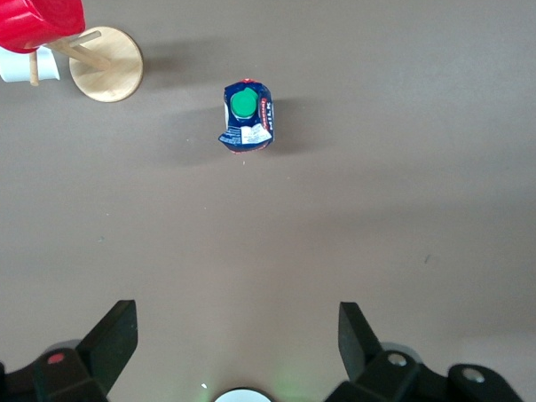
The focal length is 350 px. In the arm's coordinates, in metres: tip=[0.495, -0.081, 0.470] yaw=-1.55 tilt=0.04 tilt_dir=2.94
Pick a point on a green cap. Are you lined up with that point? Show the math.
Green cap: at (243, 100)
Spot straight below the gripper: (256, 193)
Error right in the picture ≈ -0.009 m
Error up in the picture ≈ 0.141 m
Picture right, in the arm's axes = (cos(yaw), sin(yaw)) = (cos(-1.55), sin(-1.55)) = (0.021, -1.000)
Picture up, in the arm's axes = (-sin(yaw), cos(yaw)) = (1.000, 0.021)
Move = error right × picture right + error up × picture up = -0.009 × (0.021, -1.000) + 0.141 × (1.000, 0.021) = (0.141, 0.012) m
Goal = tip + move = (0.495, -0.081) + (0.141, 0.012) = (0.636, -0.069) m
Distance to move = √(0.141² + 0.012²) = 0.142 m
Lined up (within 0.02 m)? 0.142 ≥ 0.02, so no
